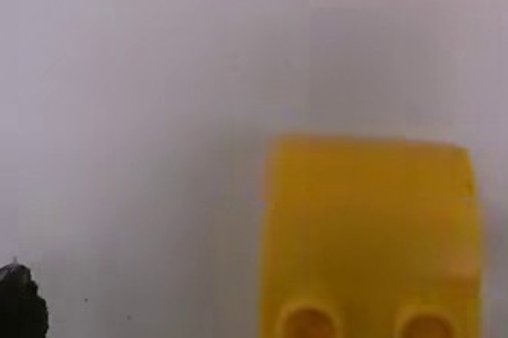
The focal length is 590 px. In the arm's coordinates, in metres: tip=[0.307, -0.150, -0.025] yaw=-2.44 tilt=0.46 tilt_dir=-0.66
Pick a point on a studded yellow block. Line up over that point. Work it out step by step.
Studded yellow block: pixel (372, 287)
Going straight down, the gripper lands at: (325, 300)
Error right in the image ≈ 0.009 m
Error up in the image ≈ 0.007 m
Image right, in the arm's axes = (cos(yaw), sin(yaw)) = (cos(-2.44), sin(-2.44)) = (-0.764, -0.645)
Image up, in the arm's axes = (-sin(yaw), cos(yaw)) = (0.645, -0.764)
Move = error right * image right + error up * image up = 0.009 * (-0.764, -0.645) + 0.007 * (0.645, -0.764) = (-0.002, -0.011) m
Target = tip + move = (0.307, -0.150) + (-0.002, -0.011) = (0.305, -0.161) m
Distance to move = sqrt((-0.002)^2 + (-0.011)^2) = 0.011 m
Lined up to begin with (within 0.02 m)? 0.011 < 0.02, so yes
